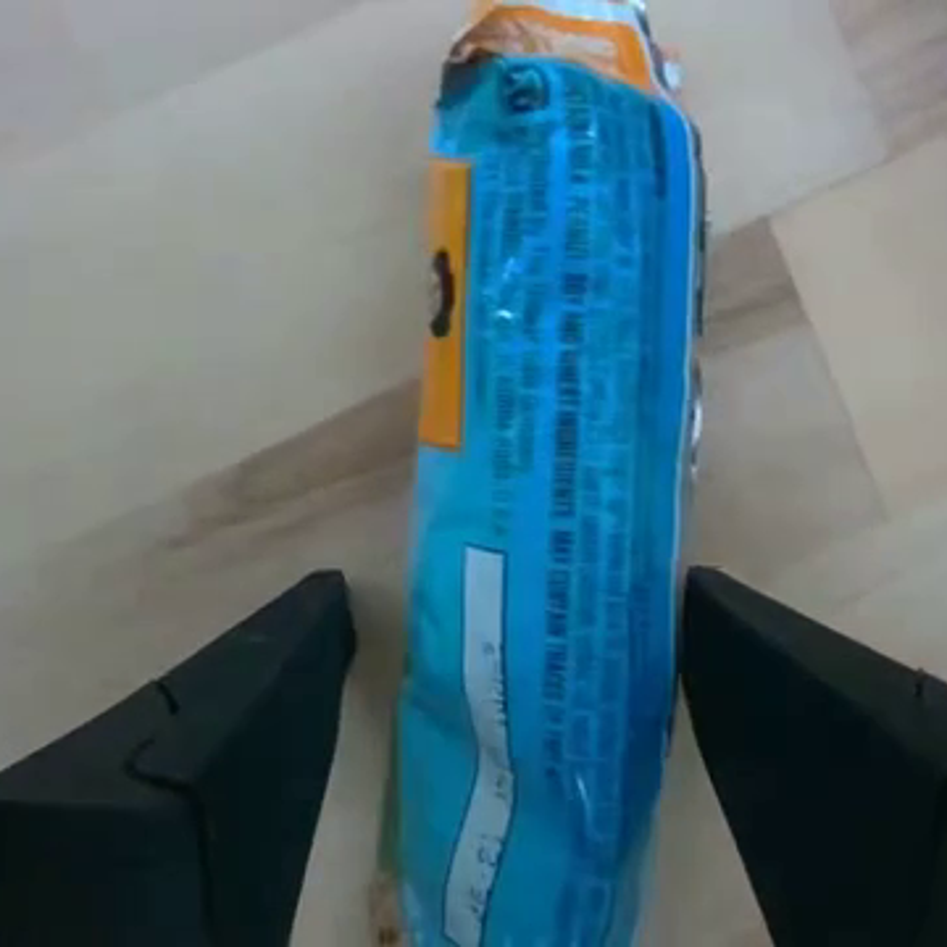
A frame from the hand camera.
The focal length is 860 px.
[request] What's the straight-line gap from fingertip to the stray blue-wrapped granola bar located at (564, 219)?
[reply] approx. 0.050m
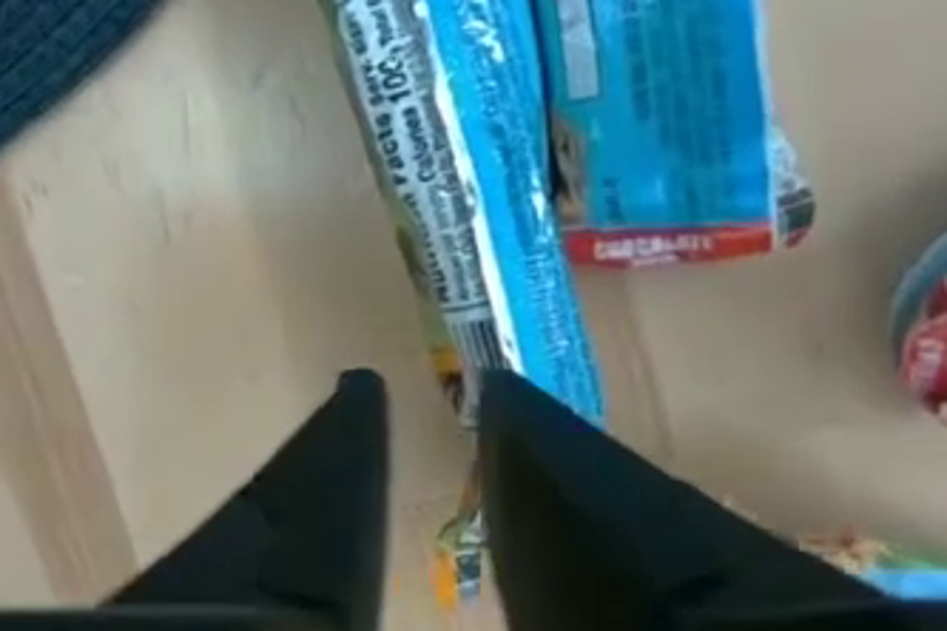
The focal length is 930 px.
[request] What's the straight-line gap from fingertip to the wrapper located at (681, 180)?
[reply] approx. 0.059m
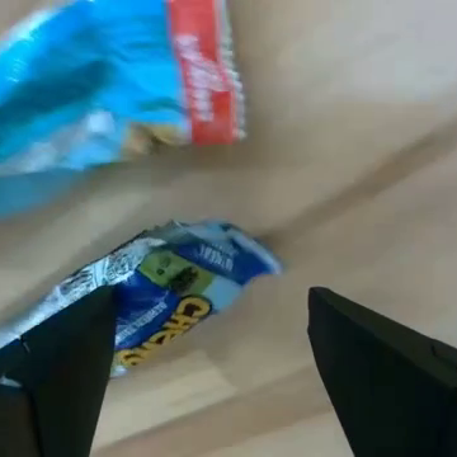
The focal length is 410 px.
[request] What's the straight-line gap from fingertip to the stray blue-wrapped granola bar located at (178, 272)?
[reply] approx. 0.016m
